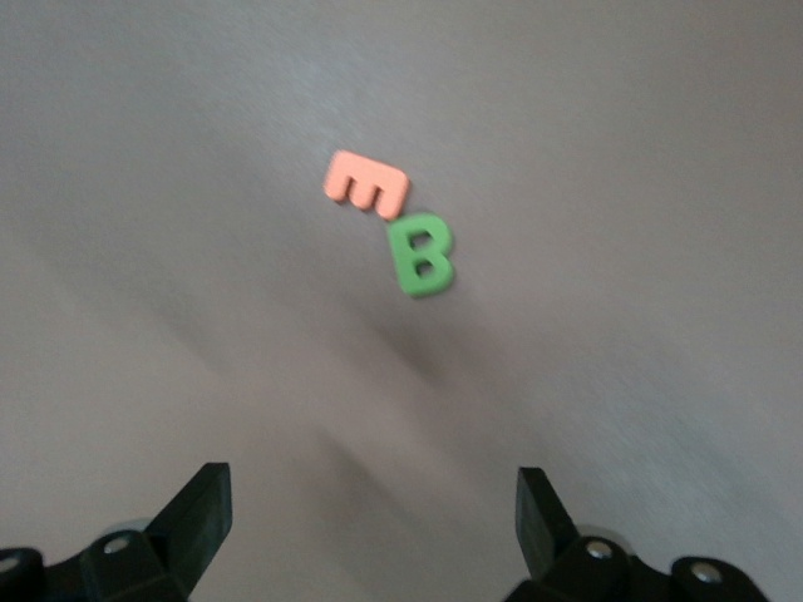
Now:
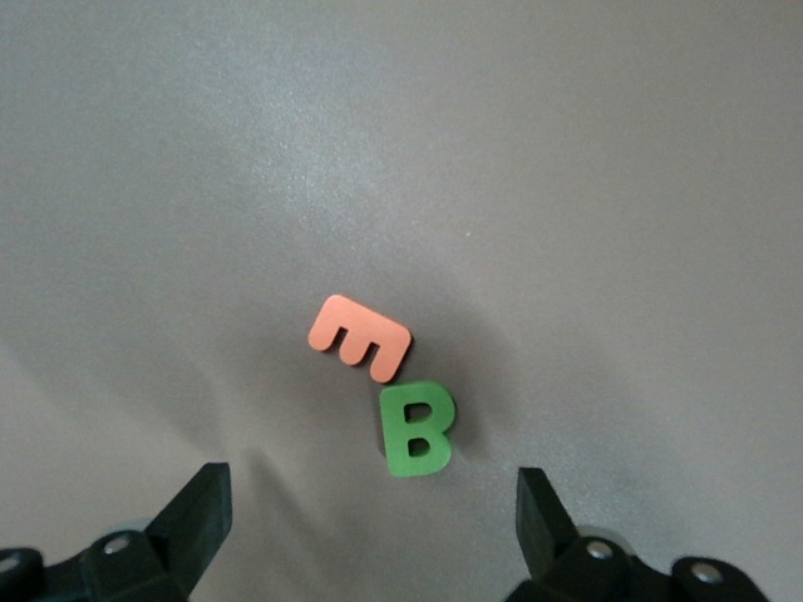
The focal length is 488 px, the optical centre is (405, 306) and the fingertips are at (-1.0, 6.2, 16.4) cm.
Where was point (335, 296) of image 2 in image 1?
[342, 151]
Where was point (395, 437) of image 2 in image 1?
[404, 262]
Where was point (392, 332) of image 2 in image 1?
[393, 177]
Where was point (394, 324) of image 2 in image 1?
[394, 170]
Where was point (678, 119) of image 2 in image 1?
out of view
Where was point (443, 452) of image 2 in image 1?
[445, 272]
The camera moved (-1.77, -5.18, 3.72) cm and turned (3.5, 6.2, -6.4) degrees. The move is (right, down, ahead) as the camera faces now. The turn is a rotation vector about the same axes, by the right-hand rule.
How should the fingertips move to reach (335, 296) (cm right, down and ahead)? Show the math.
Same point in image 1: (342, 151)
Lens distortion: small
Without the rotation = (342, 151) rotated by (-3.5, -6.2, 6.4) degrees = (305, 172)
Shift in y = 172 - 296 = -124 px
Pixels from centre = 172 - 306 = -134 px
Depth = (focal length × move down - pixels from centre × move ahead) / shift = (488 × (-5.18) - (-134) × 3.72) / (-124) = (-2527.84 - (-498.48)) / (-124) = -2029.36 / (-124) = 16.4 cm
Right of the camera = (x - centre x) × depth / focal length = (335 - 405) × 16.4 / 488 = -2.4 cm
Down from the camera = (y - centre y) × depth / focal length = (296 - 306) × 16.4 / 488 = -0.3 cm
Offset = (right, down, depth) - fingertips = (-2.4, -0.3, 16.4) - (-1.0, 6.2, 16.4) = (-1.4, -6.5, 0.0) cm
Would closing now pinch that exact spot? no
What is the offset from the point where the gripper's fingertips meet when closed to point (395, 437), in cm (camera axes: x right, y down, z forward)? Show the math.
Same point in image 1: (404, 262)
Lens distortion: small
Without the rotation = (404, 262) rotated by (-3.5, -6.2, 6.4) degrees = (354, 289)
Shift in y = 289 - 437 = -148 px
Pixels from centre = 289 - 306 = -17 px
Depth = (focal length × move down - pixels from centre × move ahead) / shift = (488 × (-5.18) - (-17) × 3.72) / (-148) = (-2527.84 - (-63.24)) / (-148) = -2464.6 / (-148) = 16.7 cm
Right of the camera = (x - centre x) × depth / focal length = (395 - 405) × 16.7 / 488 = -0.3 cm
Down from the camera = (y - centre y) × depth / focal length = (437 - 306) × 16.7 / 488 = 4.5 cm
Offset = (right, down, depth) - fingertips = (-0.3, 4.5, 16.7) - (-1.0, 6.2, 16.4) = (0.7, -1.7, 0.3) cm
Would closing now pinch that exact spot? maybe
